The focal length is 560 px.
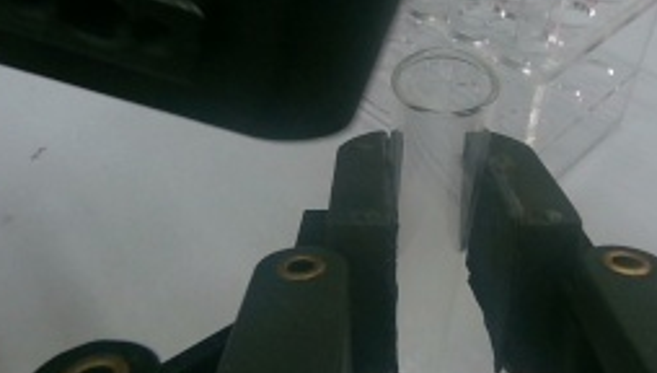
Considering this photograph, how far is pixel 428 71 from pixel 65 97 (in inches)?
11.20

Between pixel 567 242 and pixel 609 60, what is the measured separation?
0.220m

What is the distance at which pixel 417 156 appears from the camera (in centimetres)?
8.0

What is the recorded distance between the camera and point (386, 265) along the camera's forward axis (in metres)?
0.076

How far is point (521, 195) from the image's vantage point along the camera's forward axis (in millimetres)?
79

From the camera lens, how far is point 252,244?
0.235 meters

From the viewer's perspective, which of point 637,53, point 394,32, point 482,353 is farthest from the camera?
point 637,53

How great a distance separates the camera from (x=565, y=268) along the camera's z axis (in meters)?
0.074

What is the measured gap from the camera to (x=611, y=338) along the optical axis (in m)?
0.059

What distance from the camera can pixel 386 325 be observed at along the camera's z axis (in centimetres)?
7.8

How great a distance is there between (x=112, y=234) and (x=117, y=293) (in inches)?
1.22

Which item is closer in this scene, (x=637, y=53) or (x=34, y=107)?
(x=637, y=53)

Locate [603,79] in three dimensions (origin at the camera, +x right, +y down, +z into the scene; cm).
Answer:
(12.1, -4.7, 23.5)

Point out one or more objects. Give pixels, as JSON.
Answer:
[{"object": "clear open tube", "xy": [443, 97]}]

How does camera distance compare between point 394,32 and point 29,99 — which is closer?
point 394,32

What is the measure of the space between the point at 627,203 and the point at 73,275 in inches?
9.01

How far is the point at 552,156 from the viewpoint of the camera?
9.46 inches

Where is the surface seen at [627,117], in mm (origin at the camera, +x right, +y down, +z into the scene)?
(146, -34, 260)
